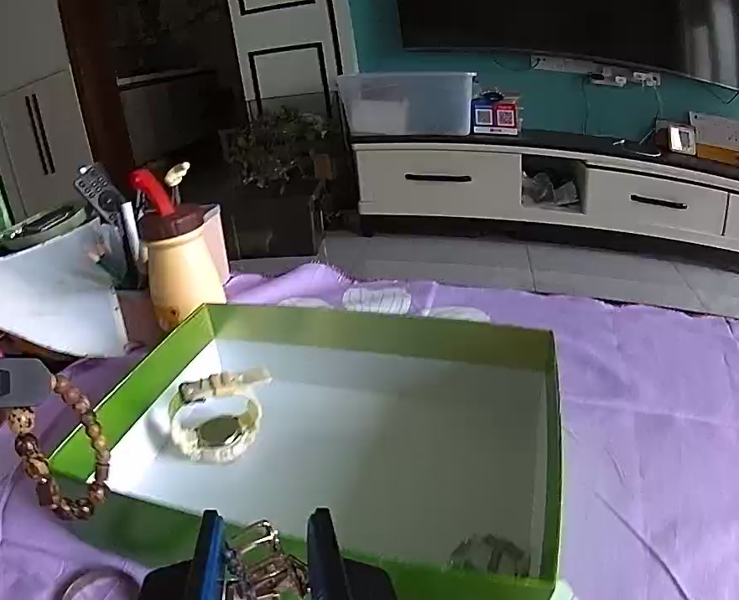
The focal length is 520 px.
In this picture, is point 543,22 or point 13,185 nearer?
point 543,22

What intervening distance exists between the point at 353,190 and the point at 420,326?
172.2 cm

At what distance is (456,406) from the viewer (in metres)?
0.387

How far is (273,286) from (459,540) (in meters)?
0.390

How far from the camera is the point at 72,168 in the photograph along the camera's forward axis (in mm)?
2438

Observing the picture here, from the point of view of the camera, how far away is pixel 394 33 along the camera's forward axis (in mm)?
1917

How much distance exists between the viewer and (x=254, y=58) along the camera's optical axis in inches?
80.21

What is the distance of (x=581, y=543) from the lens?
271 millimetres

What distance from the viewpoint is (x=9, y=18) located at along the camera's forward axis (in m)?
2.050

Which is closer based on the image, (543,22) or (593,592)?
(593,592)

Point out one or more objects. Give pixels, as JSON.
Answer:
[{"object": "purple cloth", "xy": [722, 521]}, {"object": "brown bead bracelet", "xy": [64, 450]}, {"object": "silver bangle", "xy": [85, 592]}]

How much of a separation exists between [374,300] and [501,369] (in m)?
0.218

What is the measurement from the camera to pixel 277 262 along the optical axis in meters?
1.879

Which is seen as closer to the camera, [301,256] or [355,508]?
[355,508]

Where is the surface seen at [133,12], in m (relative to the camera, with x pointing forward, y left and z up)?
(3.368, 1.696, 2.399)

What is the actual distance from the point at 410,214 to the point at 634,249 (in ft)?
2.905

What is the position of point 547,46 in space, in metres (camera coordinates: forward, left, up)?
(1.770, -0.726, 1.005)

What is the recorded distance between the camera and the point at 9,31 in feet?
6.844
